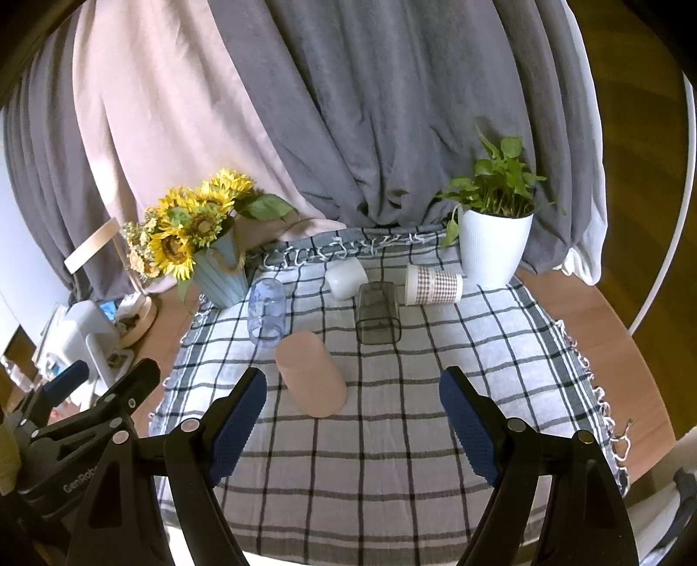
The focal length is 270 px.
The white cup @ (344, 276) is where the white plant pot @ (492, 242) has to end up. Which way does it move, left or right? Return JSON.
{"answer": "left"}
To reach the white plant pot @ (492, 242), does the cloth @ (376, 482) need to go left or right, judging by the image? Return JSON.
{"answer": "right"}
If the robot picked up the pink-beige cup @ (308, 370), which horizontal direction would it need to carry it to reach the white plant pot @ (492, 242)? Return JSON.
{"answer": "right"}
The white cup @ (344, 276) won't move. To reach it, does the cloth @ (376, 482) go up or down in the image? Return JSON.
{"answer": "up"}
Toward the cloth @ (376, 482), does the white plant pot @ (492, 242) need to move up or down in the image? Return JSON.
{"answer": "down"}
